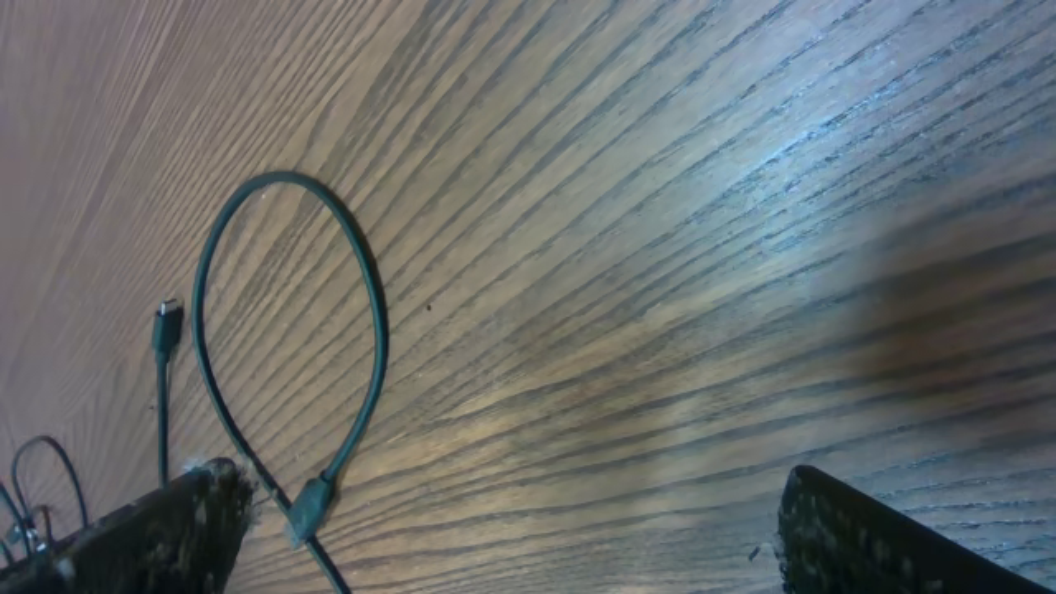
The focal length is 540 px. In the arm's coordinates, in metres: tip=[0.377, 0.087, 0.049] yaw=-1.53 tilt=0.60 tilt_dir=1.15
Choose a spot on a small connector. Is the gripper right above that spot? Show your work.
Small connector: pixel (170, 312)
Spot straight below the gripper: (638, 392)
Gap right in the picture ~ -0.257 m
Gap up in the picture ~ -0.008 m, ignoring height (the point only appears above the landing spot because of the viewpoint)
Picture right, in the arm's axes = (cos(yaw), sin(yaw)) = (cos(-1.53), sin(-1.53)) = (0.041, -0.999)
Picture up, in the arm's axes = (-sin(yaw), cos(yaw)) = (0.999, 0.041)
Move = gap right * picture right + gap up * picture up = -0.257 * (0.041, -0.999) + (-0.008) * (0.999, 0.041) = (-0.019, 0.256) m
Goal = tip + move = (0.377, 0.087) + (-0.019, 0.256) = (0.358, 0.343) m
Distance to move = sqrt((-0.019)**2 + 0.256**2) = 0.257 m
Lined up (within 0.02 m)? 0.257 >= 0.02, so no
